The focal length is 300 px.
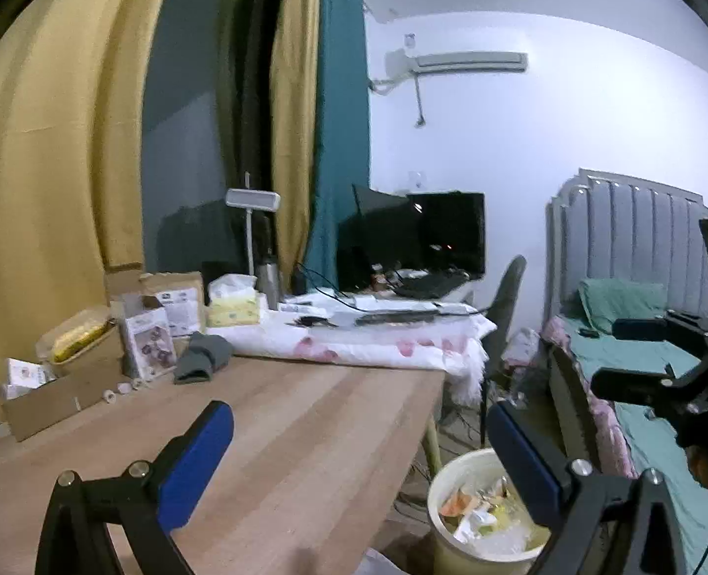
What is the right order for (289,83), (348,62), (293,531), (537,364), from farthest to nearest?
(537,364) → (348,62) → (289,83) → (293,531)

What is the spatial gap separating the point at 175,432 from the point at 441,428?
4.460 ft

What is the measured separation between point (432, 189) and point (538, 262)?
0.798m

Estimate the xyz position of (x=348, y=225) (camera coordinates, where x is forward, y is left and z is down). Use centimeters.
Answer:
(120.6, 2.4, -25.2)

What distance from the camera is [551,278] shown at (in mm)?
1578

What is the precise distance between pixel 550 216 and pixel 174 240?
1.916 m

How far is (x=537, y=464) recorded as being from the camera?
0.064 meters

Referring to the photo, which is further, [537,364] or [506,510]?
[537,364]

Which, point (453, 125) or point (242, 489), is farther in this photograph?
point (453, 125)

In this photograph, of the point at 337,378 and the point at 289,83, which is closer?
the point at 337,378

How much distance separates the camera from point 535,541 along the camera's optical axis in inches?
10.45

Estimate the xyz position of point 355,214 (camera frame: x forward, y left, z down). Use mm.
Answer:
(1252, -6, -306)

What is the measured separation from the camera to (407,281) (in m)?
1.161

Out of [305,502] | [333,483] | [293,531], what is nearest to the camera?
[293,531]

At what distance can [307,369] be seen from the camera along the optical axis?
0.508m

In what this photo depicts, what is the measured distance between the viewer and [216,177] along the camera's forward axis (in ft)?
3.262

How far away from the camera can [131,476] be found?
0.183ft

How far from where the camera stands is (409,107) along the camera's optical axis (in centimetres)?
179.4

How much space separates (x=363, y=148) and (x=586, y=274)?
145.9 cm

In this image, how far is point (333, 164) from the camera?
1037 mm

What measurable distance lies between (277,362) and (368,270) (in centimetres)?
65.5

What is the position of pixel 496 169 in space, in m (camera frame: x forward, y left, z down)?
(1.634, -0.871, -0.747)

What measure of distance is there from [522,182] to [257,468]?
193.1 cm
